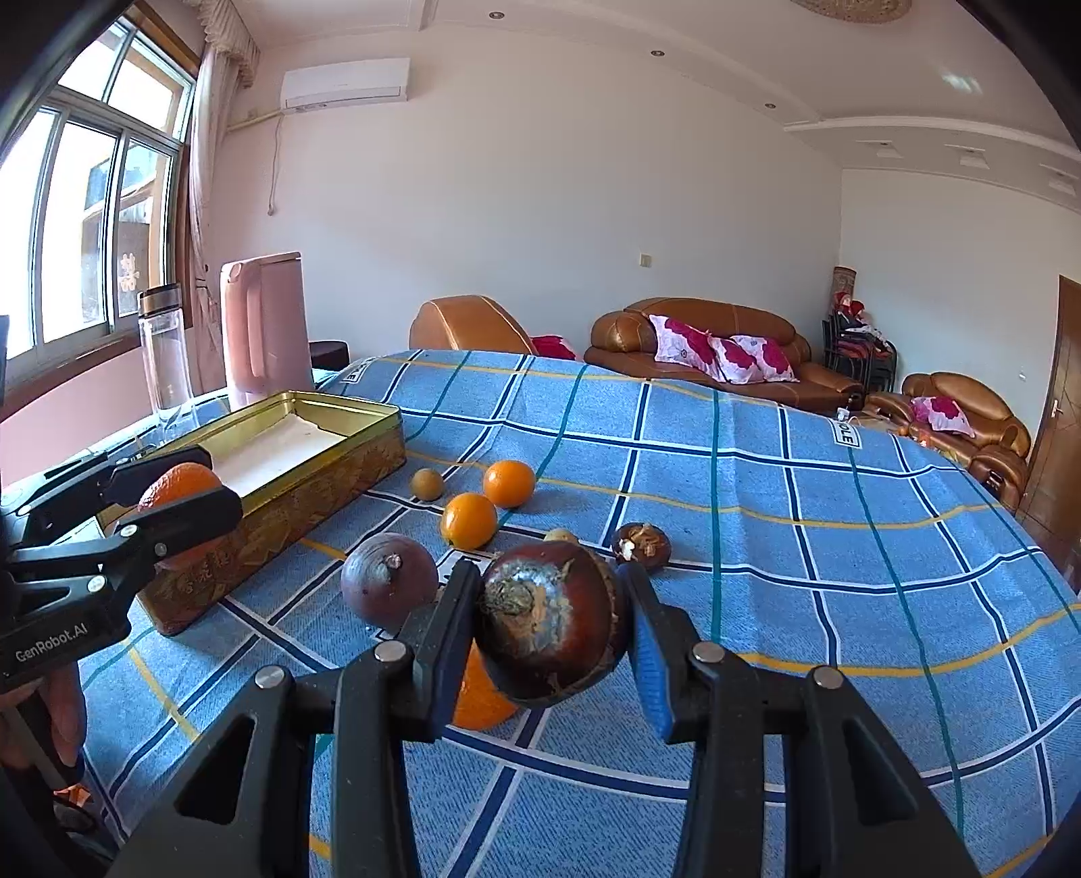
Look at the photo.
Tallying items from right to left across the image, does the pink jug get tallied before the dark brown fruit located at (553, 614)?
No.
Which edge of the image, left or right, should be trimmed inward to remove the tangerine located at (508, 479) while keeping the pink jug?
Right.
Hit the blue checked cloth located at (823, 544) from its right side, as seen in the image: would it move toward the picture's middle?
Yes.
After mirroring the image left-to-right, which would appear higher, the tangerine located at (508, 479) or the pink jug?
The pink jug.
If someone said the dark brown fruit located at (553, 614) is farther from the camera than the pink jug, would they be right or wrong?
Wrong.
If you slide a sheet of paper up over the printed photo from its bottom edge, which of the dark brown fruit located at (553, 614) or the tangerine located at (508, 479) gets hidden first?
The dark brown fruit.
